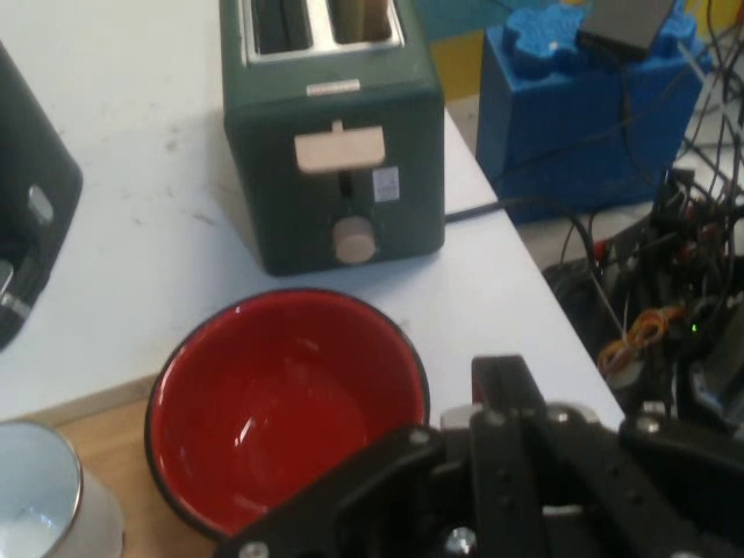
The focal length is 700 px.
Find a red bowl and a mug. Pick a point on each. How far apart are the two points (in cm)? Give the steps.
Red bowl: at (286, 401), depth ≈ 44.3 cm
Mug: at (40, 500), depth ≈ 40.8 cm
Offset in the image plane ≈ 14.6 cm
Depth offset = 44.3 − 40.8 = 3.5 cm
Total distance = √(offset in the image plane² + depth offset²) = √(14.6² + 3.5²) = 15.0 cm
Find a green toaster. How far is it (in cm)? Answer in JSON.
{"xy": [337, 151], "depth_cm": 38.7}
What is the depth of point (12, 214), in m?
0.49
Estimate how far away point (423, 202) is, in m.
0.47
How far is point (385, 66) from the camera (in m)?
0.41
